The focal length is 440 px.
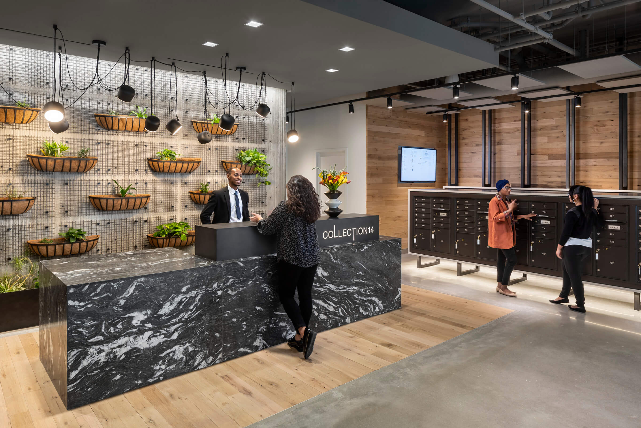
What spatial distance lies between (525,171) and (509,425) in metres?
6.36

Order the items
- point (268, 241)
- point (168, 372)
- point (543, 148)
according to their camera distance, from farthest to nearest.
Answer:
point (543, 148) → point (268, 241) → point (168, 372)

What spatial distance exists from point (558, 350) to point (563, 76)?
3.88 metres

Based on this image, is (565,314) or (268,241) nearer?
(268,241)

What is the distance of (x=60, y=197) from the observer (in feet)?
15.9

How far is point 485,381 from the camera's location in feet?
10.6

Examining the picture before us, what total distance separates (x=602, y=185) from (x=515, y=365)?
498cm

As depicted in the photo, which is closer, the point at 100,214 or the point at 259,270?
the point at 259,270

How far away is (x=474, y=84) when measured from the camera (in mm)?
6957

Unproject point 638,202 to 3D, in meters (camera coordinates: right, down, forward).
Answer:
(3.55, -0.13, 4.93)

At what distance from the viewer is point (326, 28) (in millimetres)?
3934

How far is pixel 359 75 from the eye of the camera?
5883 millimetres

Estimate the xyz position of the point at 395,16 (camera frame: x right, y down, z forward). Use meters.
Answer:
(0.68, -1.79, 4.03)

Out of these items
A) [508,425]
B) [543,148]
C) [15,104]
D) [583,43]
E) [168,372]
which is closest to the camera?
[508,425]

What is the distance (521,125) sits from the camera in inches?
321

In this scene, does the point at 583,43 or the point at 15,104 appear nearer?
the point at 15,104

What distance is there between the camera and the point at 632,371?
11.1 ft

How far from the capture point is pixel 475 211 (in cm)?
650

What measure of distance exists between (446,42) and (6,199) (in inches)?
185

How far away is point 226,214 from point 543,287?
4.34 metres

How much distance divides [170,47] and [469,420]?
4210 millimetres

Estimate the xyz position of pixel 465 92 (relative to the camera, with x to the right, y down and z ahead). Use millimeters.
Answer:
(2257, -1883, 6871)

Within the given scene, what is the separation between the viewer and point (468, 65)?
5344 mm
